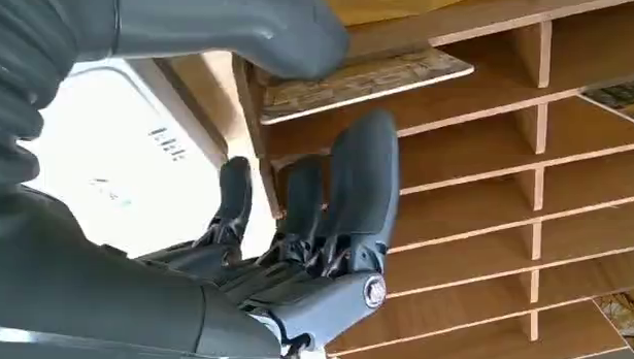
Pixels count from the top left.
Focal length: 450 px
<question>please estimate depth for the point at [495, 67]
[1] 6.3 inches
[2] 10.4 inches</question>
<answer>1</answer>
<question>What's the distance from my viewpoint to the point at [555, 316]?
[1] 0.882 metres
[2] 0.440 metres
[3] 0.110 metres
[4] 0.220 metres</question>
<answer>4</answer>
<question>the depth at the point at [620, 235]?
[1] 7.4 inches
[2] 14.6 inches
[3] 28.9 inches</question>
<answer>1</answer>
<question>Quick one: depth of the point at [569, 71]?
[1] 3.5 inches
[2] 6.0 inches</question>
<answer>2</answer>
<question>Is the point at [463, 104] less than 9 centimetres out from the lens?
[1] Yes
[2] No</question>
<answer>2</answer>
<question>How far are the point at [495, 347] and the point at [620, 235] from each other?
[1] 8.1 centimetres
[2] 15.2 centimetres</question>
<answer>1</answer>
